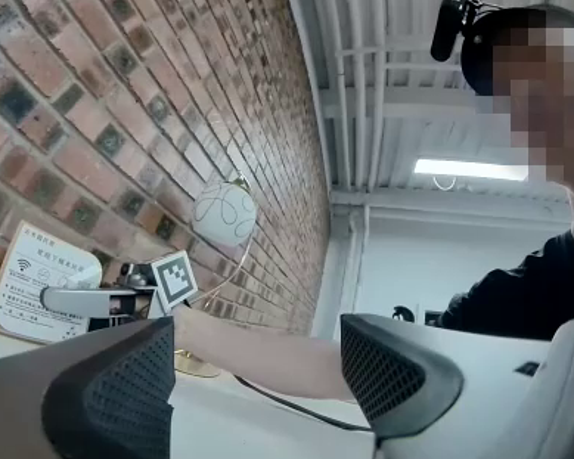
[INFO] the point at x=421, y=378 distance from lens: 0.052 metres.
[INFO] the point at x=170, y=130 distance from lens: 0.386 metres.
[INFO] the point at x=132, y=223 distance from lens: 0.341 metres.
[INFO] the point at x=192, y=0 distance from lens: 0.334 metres.
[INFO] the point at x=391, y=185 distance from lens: 3.125 metres.
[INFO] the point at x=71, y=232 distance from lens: 0.238 metres.
